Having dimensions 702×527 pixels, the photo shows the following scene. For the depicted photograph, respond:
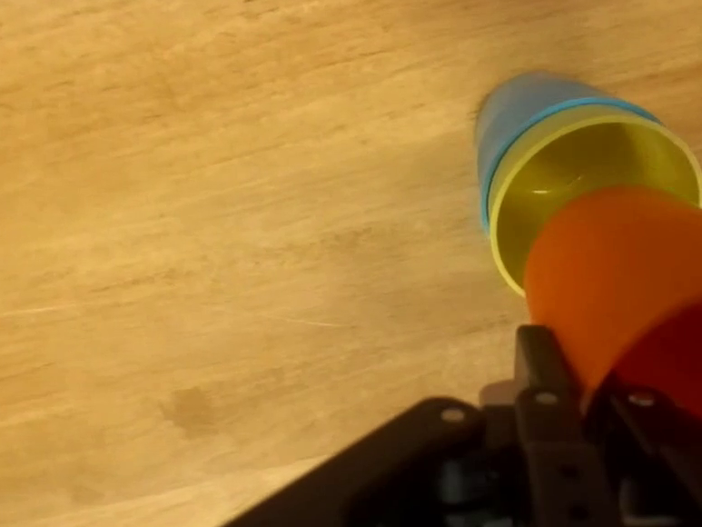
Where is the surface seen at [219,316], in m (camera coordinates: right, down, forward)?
(-0.071, 0.029, 0.373)

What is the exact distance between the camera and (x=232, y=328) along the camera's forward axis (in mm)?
376

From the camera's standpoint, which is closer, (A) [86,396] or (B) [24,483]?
(A) [86,396]

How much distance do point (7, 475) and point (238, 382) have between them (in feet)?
0.529

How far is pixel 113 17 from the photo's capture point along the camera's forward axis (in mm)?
298

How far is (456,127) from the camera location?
1.039 ft

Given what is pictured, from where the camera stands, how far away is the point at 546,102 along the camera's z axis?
9.26 inches

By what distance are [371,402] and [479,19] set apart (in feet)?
0.738

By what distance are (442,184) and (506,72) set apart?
6.1 centimetres

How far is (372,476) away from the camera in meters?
0.102

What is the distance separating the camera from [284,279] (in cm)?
36.0

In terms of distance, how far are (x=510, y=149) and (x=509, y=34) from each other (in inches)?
3.58

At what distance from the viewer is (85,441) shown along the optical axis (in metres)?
0.417

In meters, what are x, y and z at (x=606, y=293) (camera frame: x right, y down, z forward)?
(0.058, 0.007, 0.145)

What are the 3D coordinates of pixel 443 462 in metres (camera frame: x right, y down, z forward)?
(0.016, 0.034, 0.110)

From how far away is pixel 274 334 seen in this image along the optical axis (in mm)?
378

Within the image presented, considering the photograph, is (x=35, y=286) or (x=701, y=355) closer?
(x=701, y=355)

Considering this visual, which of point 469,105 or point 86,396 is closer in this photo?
point 469,105

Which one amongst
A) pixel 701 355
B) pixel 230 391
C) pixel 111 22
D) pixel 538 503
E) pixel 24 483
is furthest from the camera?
pixel 24 483

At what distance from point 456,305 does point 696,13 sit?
0.184 meters

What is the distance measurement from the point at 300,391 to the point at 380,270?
0.095 metres

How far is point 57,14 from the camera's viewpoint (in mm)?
298

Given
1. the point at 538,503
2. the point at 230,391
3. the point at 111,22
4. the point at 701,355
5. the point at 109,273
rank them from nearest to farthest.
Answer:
the point at 538,503, the point at 701,355, the point at 111,22, the point at 109,273, the point at 230,391
